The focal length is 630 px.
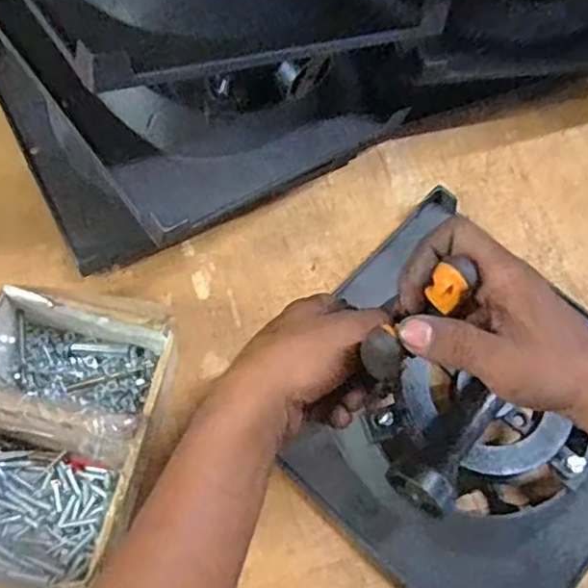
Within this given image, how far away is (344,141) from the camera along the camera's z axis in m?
0.622

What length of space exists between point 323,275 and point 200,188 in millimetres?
155

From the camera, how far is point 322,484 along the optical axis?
1.685 ft

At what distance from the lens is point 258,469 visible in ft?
1.102

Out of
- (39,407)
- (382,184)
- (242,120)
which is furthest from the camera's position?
(382,184)

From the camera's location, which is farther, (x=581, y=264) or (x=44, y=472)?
(x=581, y=264)

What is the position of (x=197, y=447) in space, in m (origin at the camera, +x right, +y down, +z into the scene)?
(-0.050, 0.080, 0.322)

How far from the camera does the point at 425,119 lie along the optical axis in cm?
67.4

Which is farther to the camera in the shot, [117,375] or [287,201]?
[287,201]

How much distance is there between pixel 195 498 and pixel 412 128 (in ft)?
1.577

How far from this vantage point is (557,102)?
0.705 meters

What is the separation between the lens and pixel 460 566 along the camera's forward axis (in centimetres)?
49.5

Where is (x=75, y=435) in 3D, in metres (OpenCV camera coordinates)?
(-0.158, 0.102, 0.439)

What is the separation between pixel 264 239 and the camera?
0.613 meters

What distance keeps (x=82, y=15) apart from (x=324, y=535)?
1.447ft

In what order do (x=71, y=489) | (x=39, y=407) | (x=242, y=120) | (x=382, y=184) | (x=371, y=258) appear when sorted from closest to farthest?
1. (x=39, y=407)
2. (x=71, y=489)
3. (x=242, y=120)
4. (x=371, y=258)
5. (x=382, y=184)

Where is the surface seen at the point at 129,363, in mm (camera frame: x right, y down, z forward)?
(-143, 60, 534)

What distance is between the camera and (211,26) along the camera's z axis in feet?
1.520

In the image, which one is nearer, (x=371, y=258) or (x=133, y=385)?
(x=133, y=385)

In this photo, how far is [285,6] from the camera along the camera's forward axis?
488 millimetres

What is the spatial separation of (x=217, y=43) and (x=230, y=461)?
0.308m

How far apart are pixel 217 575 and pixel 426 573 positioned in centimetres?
24.9

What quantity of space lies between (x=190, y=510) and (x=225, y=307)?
0.972 feet
